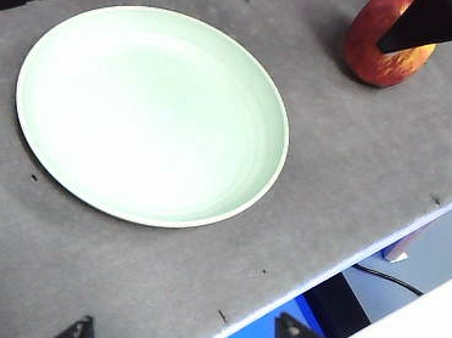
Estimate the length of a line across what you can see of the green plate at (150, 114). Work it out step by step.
True size ≈ 19.8 cm
Opposite edges: (20, 72), (283, 160)
Size in pixels = √((283 - 20)² + (160 - 72)²) = 277 px
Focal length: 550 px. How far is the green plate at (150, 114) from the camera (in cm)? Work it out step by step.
Distance from the camera = focal length × true size / size in pixels = 550 × 19.8 / 277 = 39.3 cm
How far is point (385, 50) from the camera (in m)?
0.456
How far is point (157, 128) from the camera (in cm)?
41.7
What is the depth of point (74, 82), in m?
0.418
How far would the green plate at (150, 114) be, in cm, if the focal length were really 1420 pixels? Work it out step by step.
Distance from the camera = focal length × true size / size in pixels = 1420 × 19.8 / 277 = 101.5 cm
